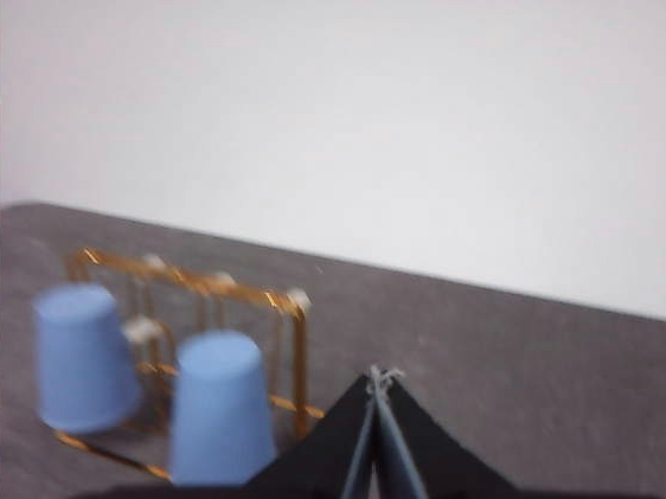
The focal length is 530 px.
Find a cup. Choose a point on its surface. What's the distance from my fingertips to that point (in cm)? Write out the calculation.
Where the fingertips would meet: pixel (381, 385), depth ~ 13.4 cm
Cup: pixel (223, 439), depth ~ 38.6 cm
Ahead = object depth - fingertip depth = 38.6 - 13.4 = 25.2 cm
Right of the fingertips ~ -11.4 cm
Down from the fingertips ~ 8.7 cm
Straight-line distance = sqrt(ahead**2 + right**2 + down**2) = sqrt(25.2**2 + (-11.4)**2 + 8.7**2) = 29.0 cm
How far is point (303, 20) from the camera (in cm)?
73.7
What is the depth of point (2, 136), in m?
0.972
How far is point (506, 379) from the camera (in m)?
0.621
